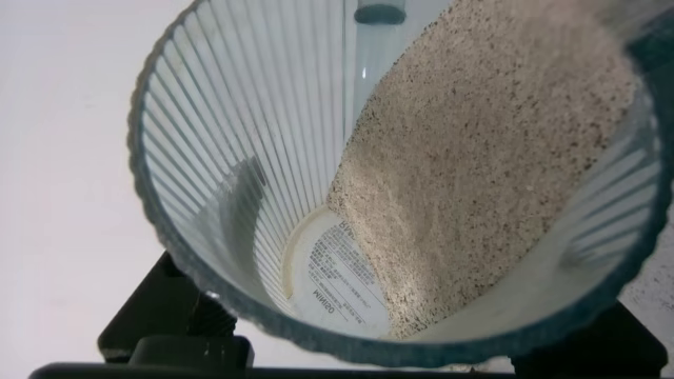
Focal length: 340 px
i need the depth for the spot at column 22, row 83
Use meters.
0.242 m

please estimate depth for the spot at column 20, row 104
Use meters.
0.245 m

The spot at column 77, row 200 is how far from the camera (meters)?
0.261 m

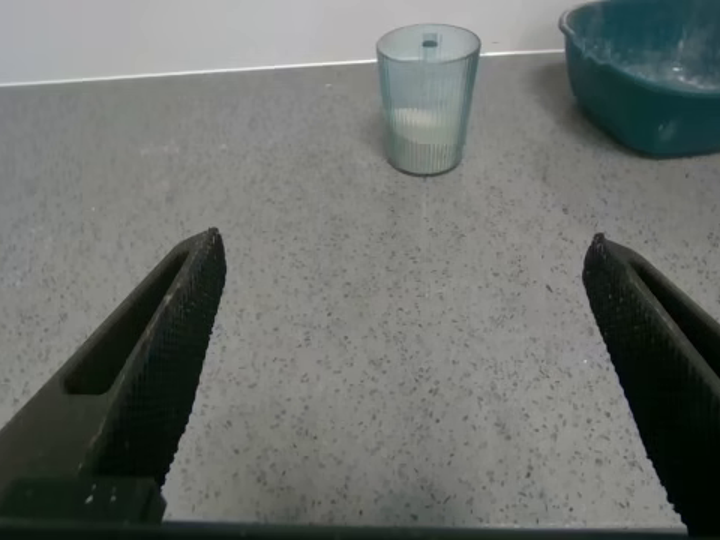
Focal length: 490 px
i need the depth for the spot at column 581, row 29
Use meters.
0.494 m

please estimate depth for the dish at column 702, row 68
Use meters.
0.508 m

The cup at column 426, row 99 is how far from the camera (meters)?
0.383 m

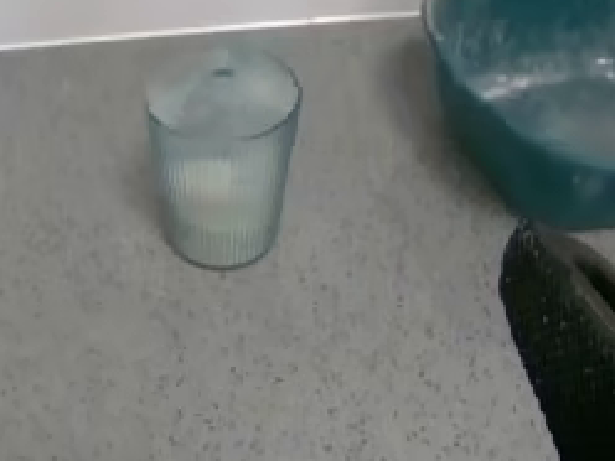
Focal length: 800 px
i need the depth for the cup at column 221, row 157
Use meters.
0.415 m

please estimate depth for the spot at column 40, row 192
Use meters.
0.526 m

The spot at column 613, row 375 is how far from the camera (meters)?
0.102 m

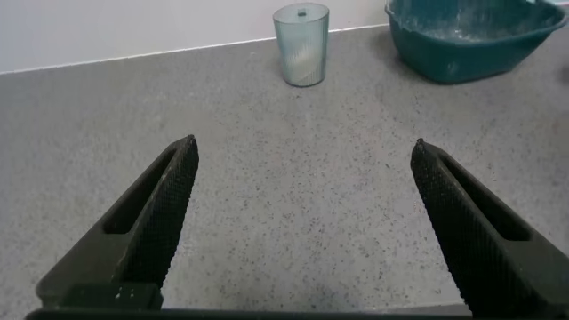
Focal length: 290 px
i need the depth for the cup at column 300, row 44
Use meters.
0.422 m

please estimate depth for the dish at column 462, row 49
Use meters.
0.367 m

The spot at column 94, row 56 is how far from the camera (meters)?
0.652 m

